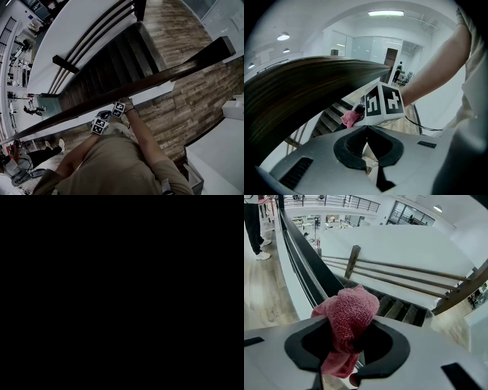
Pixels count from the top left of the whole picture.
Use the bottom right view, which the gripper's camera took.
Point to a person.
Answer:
(252, 199)

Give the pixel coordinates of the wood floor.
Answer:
[252,290]

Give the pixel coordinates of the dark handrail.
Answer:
[300, 255]

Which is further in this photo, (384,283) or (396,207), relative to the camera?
(396,207)

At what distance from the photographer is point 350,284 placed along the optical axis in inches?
98.13

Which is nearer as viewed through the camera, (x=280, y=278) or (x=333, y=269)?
(x=280, y=278)

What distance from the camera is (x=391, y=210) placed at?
532.2 centimetres

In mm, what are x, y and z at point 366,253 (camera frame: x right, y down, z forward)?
(28, -887, 1904)

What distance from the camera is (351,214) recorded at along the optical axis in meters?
4.436

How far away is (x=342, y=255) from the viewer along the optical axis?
8.227ft

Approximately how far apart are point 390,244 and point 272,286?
6.413 ft

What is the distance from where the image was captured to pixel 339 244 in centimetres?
234.2

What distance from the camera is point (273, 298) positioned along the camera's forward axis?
0.659 metres

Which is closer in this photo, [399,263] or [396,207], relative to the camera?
[399,263]

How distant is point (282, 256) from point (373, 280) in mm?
1910

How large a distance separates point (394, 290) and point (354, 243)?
1.465 metres

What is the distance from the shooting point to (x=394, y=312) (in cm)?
160.3

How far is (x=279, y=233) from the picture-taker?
94.9cm

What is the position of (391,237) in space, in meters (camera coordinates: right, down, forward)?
(0.501, -0.955, 1.365)

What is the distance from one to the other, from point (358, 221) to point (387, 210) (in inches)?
129.12

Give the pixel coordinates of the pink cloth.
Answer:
[349,313]
